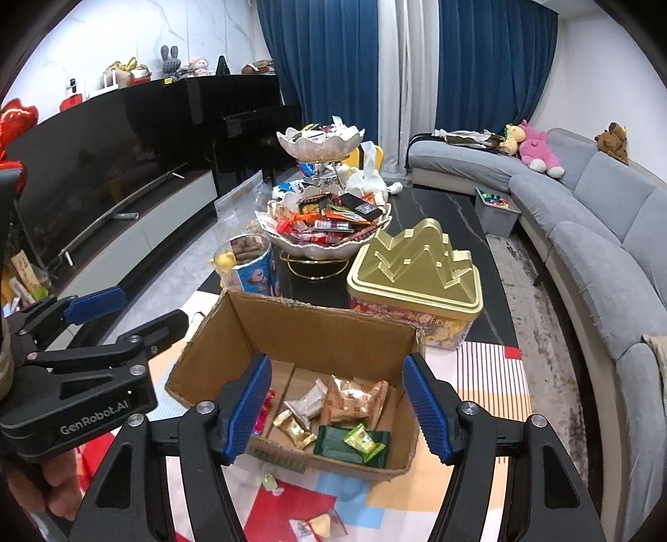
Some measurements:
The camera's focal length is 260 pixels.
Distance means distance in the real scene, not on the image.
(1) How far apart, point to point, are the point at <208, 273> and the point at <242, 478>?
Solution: approximately 1179 millimetres
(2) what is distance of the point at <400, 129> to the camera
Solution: approximately 2059 millimetres
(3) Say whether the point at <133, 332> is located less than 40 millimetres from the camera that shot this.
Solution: nope
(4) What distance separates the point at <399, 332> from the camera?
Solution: approximately 261 millimetres
